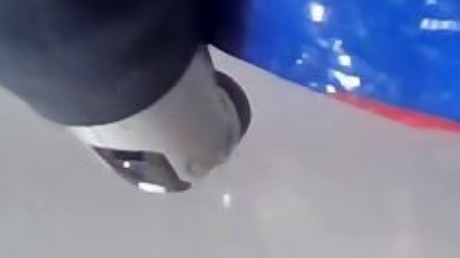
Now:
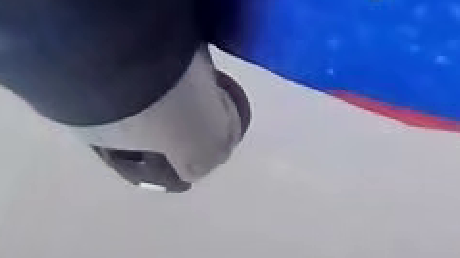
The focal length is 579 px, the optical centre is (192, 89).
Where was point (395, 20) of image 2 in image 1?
moved
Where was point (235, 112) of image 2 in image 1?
on the gripper
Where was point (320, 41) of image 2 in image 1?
on the gripper
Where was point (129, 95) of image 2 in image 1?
on the gripper
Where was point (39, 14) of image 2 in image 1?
on the gripper
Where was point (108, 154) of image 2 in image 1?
on the gripper
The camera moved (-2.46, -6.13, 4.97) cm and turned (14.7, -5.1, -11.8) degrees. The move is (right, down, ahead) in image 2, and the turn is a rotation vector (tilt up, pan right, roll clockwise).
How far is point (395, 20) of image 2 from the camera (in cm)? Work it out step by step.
Match in image 1: it moved, so can't triangulate
Depth by eye ≈ 7.5 cm
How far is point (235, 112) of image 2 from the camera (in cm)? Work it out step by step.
Match in image 1: it moves with the camera, so can't triangulate
Depth by eye ≈ 11.0 cm
